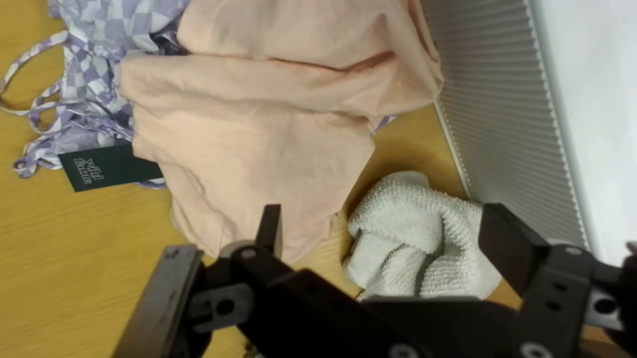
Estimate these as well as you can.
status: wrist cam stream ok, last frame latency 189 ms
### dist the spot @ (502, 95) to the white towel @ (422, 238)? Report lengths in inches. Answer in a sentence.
I'd say 6.3 inches.

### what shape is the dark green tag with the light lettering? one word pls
rectangular

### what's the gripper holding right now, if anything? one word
nothing

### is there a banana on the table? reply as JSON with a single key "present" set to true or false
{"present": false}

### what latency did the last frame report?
The last frame latency was 189 ms.

